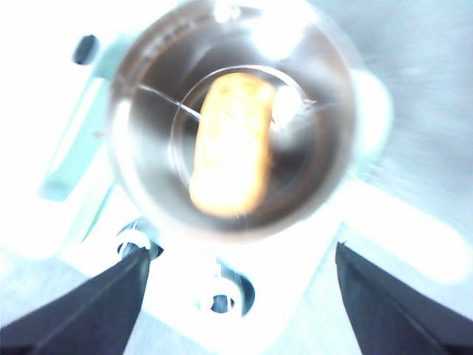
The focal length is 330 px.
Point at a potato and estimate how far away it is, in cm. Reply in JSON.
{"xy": [230, 141], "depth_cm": 20.1}
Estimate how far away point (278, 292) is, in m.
0.278
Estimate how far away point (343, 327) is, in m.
0.321
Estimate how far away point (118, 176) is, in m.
0.216
